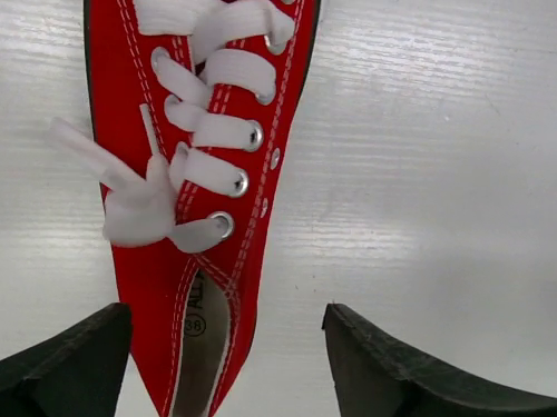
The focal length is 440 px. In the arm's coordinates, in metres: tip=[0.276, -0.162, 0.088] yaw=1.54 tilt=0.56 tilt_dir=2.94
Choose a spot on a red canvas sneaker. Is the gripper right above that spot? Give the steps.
Red canvas sneaker: pixel (197, 73)
Where the gripper would land: (226, 306)
Gap right in the picture ~ -0.006 m
Gap up in the picture ~ 0.077 m
Picture right, in the arm's axes = (cos(yaw), sin(yaw)) = (cos(1.54), sin(1.54)) = (0.031, 1.000)
Picture up, in the arm's axes = (-sin(yaw), cos(yaw)) = (-1.000, 0.031)
Move = gap right * picture right + gap up * picture up = -0.006 * (0.031, 1.000) + 0.077 * (-1.000, 0.031) = (-0.077, -0.004) m
Target = tip + move = (0.276, -0.162) + (-0.077, -0.004) = (0.199, -0.166) m
Distance to move = sqrt((-0.077)**2 + (-0.004)**2) = 0.077 m
Lined up (within 0.02 m)? 0.077 >= 0.02, so no
